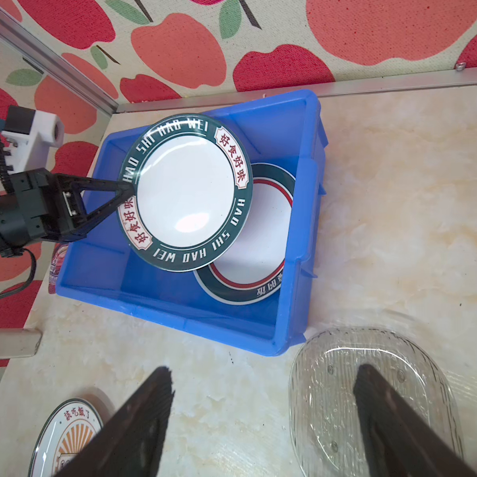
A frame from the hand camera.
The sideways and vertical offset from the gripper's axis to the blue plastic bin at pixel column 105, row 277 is 25.2cm to the left and 17.5cm down.
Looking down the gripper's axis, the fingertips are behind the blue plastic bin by 29.5cm.
